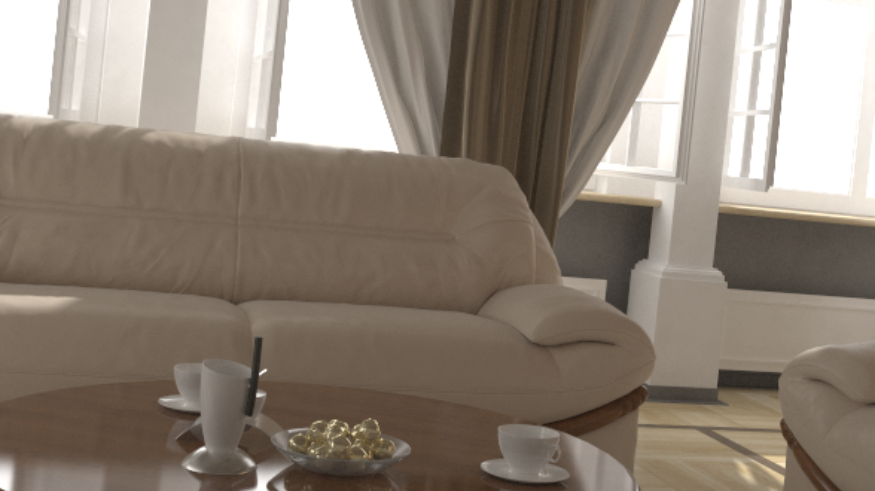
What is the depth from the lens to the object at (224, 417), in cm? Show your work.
Opposite edges: (237, 362), (215, 476)
True span parallel to the image plane ≈ 18.3 cm
Span in the image = √((237 - 215)² + (476 - 362)²) = 116 px
Focal length ≈ 1320 px
Depth = focal length × true span / span in the image = 1320 × 18.3 / 116 = 208.2 cm
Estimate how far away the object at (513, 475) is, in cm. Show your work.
Opposite edges: (481, 467), (569, 476)
True span parallel to the image plane ≈ 14.9 cm
Span in the image = √((569 - 481)² + (476 - 467)²) = 88 px
Depth = focal length × true span / span in the image = 1320 × 14.9 / 88 = 223.5 cm
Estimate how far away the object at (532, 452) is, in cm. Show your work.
Opposite edges: (499, 447), (559, 447)
True span parallel to the image plane ≈ 10.1 cm
Span in the image = 559 - 499 = 60 px
Depth = focal length × true span / span in the image = 1320 × 10.1 / 60 = 222.2 cm
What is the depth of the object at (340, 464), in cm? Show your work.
Opposite edges: (271, 440), (408, 455)
True span parallel to the image plane ≈ 22.4 cm
Span in the image = √((408 - 271)² + (455 - 440)²) = 138 px
Depth = focal length × true span / span in the image = 1320 × 22.4 / 138 = 214.3 cm
